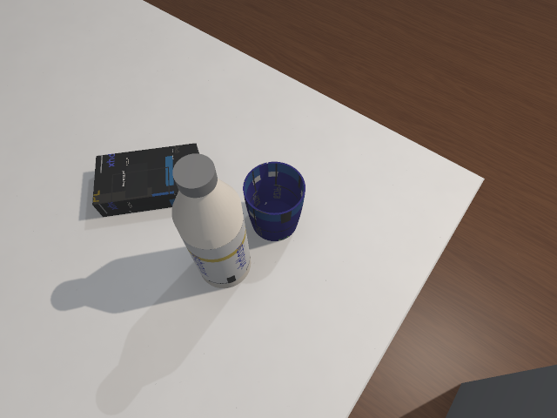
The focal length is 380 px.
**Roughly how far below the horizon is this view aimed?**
61°

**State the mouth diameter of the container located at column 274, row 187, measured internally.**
6.1 cm

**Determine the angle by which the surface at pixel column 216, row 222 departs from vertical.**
24°

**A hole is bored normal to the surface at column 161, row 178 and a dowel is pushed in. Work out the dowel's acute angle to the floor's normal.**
0°

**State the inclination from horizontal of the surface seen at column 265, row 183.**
87°

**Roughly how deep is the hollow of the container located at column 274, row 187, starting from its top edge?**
7.2 cm

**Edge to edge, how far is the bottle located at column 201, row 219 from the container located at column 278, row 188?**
1.7 cm

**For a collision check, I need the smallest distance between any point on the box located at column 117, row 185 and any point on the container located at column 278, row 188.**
5.9 cm

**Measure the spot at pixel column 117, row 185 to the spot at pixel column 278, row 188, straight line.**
18.8 cm

